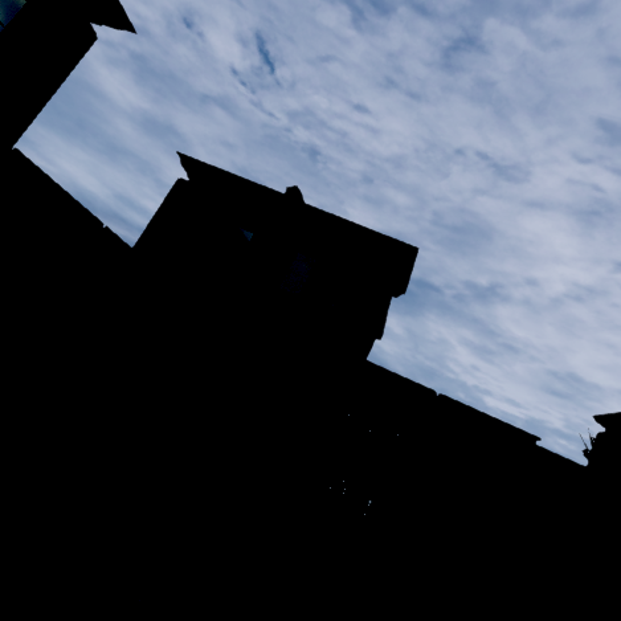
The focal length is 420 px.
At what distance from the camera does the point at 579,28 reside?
75927 millimetres

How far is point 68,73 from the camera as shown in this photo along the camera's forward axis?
507 inches

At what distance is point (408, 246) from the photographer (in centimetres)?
1762

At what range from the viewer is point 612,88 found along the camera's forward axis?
75.6m

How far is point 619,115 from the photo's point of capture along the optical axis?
7592 cm
